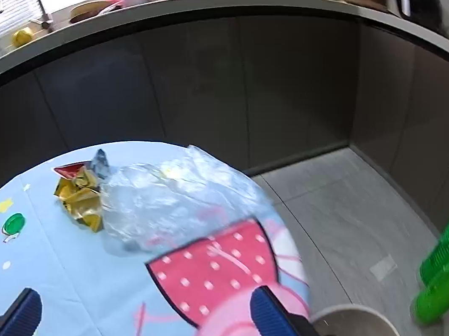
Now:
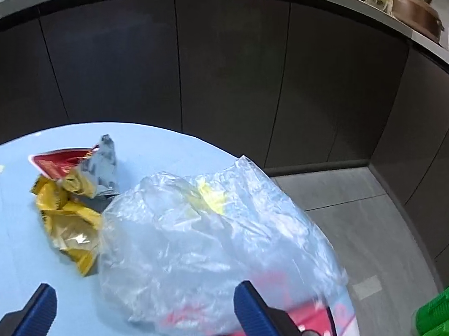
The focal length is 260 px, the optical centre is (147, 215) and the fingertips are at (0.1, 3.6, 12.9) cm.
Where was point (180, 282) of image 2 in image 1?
[151, 215]
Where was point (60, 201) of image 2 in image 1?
[75, 192]
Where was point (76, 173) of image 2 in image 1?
[84, 172]
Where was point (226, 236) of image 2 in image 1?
[175, 186]
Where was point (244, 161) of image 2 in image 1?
[193, 149]
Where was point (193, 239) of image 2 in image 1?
[153, 189]
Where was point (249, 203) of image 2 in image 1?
[196, 171]
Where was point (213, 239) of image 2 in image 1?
[166, 188]
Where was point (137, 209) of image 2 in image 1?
[120, 180]
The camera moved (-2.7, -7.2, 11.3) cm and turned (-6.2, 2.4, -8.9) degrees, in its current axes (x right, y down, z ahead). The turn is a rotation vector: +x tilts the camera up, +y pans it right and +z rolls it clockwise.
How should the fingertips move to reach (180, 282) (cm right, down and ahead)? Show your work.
In image 1: (151, 215)
Lens distortion: small
Corrected for the turn = (151, 215) rotated by (6.2, -2.4, 8.9) degrees = (142, 187)
Shift in y = 187 - 282 = -95 px
Pixels from centre = 187 - 215 = -28 px
Depth = (focal length * move down - pixels from centre * move ahead) / shift = (260 * (-7.2) - (-28) * 11.3) / (-95) = (-1872 - (-316.4)) / (-95) = -1555.6 / (-95) = 16.4 cm
Right of the camera = (x - centre x) * depth / focal length = (180 - 147) * 16.4 / 260 = 2.1 cm
Down from the camera = (y - centre y) * depth / focal length = (282 - 215) * 16.4 / 260 = 4.2 cm
From the fingertips = (right, down, depth) - fingertips = (2.1, 4.2, 16.4) - (0.1, 3.6, 12.9) = (2.0, 0.6, 3.5) cm
Is that point where the fingertips would close? no
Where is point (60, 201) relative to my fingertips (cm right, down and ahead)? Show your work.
In image 1: (75, 192)
Lens distortion: small
Corrected for the turn = (75, 192) rotated by (6.2, -2.4, 8.9) degrees = (69, 151)
Shift in y = 151 - 201 = -50 px
Pixels from centre = 151 - 215 = -64 px
Depth = (focal length * move down - pixels from centre * move ahead) / shift = (260 * (-7.2) - (-64) * 11.3) / (-50) = (-1872 - (-723.2)) / (-50) = -1148.8 / (-50) = 23.0 cm
Right of the camera: about -8.0 cm
Down from the camera: about -1.4 cm
From the fingertips = (right, down, depth) - fingertips = (-8.0, -1.4, 23.0) - (0.1, 3.6, 12.9) = (-8.1, -5.0, 10.1) cm
Is that point where the fingertips would close? no
